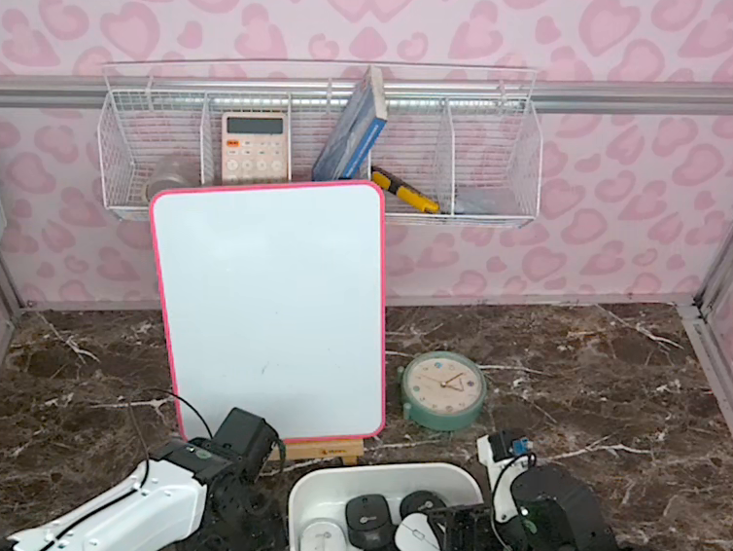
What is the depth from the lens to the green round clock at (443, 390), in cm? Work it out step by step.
Edge pixels: (443, 350), (443, 430)
Real size ≈ 12.6 cm
Size in pixels = 430 − 350 = 80 px
Focal length ≈ 730 px
Distance = focal length × real size / size in pixels = 730 × 12.6 / 80 = 115.0 cm
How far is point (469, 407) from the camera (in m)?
1.05
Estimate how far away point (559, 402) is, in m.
1.10
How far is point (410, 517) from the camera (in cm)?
92.0
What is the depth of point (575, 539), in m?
0.63
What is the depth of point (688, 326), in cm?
121.8
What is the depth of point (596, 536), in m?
0.64
